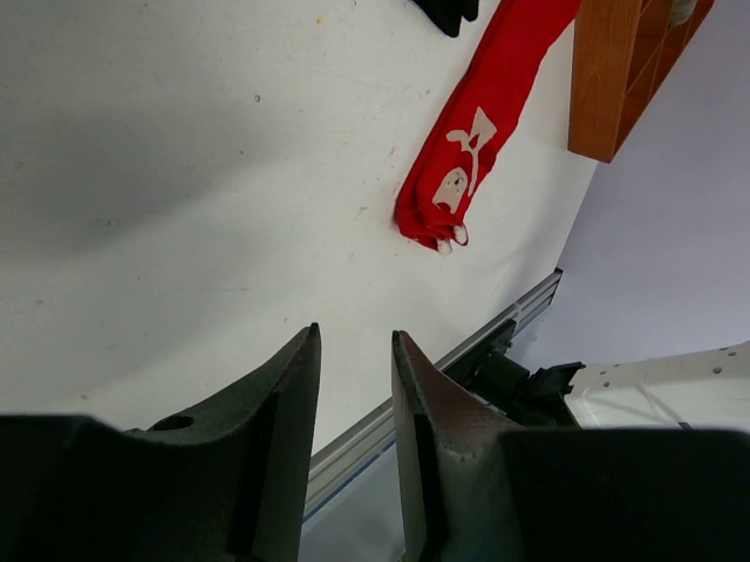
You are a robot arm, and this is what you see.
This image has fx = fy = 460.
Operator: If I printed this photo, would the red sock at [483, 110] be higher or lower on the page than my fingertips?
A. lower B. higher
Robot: B
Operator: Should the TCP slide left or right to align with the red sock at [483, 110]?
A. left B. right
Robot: B
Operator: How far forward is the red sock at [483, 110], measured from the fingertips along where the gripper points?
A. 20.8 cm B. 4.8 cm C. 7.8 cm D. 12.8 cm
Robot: A
